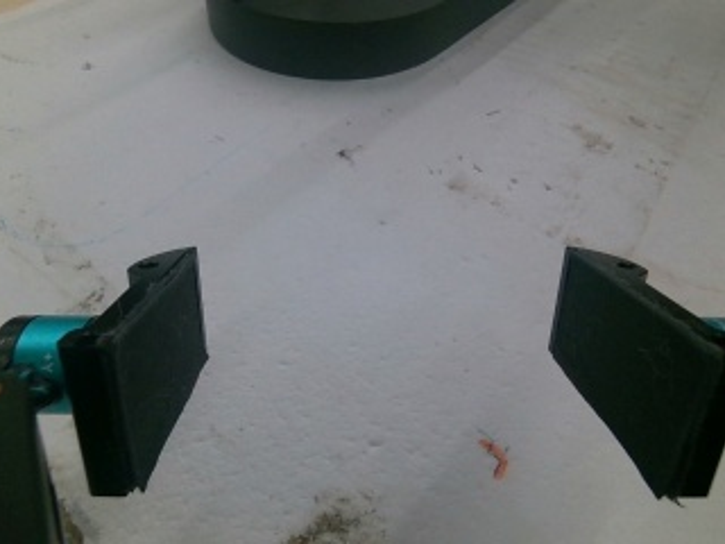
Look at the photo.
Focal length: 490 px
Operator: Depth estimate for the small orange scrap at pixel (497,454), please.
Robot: Around 5.6 inches.
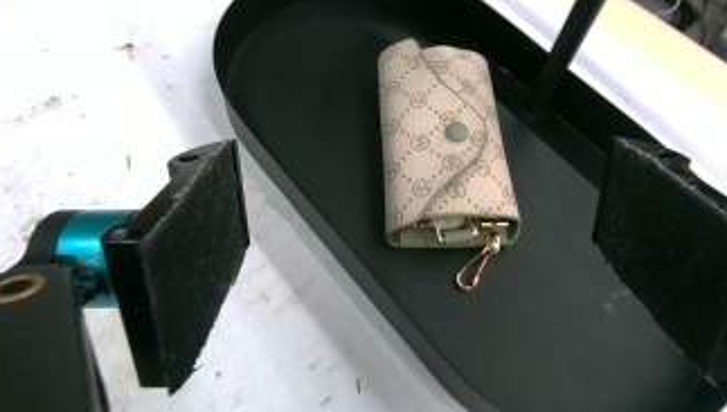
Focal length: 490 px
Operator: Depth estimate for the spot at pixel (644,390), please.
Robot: Around 8.0 inches.
